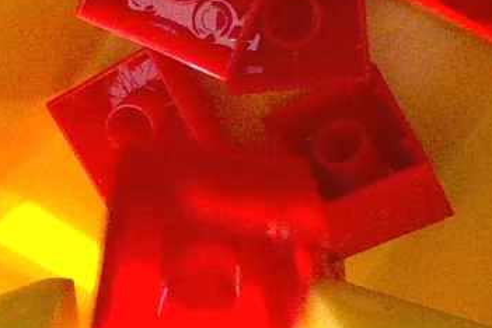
If x were measured leftward from the right edge, which of the red lego at <145, 101> and the image centre would have the higher x, the centre or the object?
Answer:
The object.
Suppose the red lego at <145, 101> gets nudged to the left in the picture; would it end up more centred?
Answer:
No.
